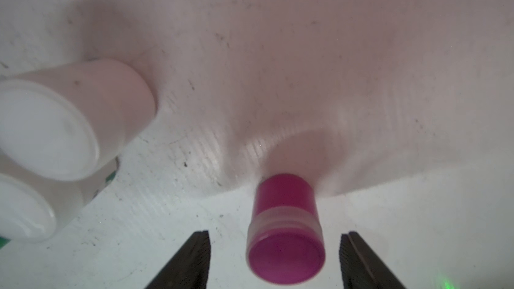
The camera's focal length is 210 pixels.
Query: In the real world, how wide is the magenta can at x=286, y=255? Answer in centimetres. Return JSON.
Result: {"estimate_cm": 3.1}
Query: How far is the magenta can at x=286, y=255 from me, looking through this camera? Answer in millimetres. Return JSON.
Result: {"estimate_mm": 85}
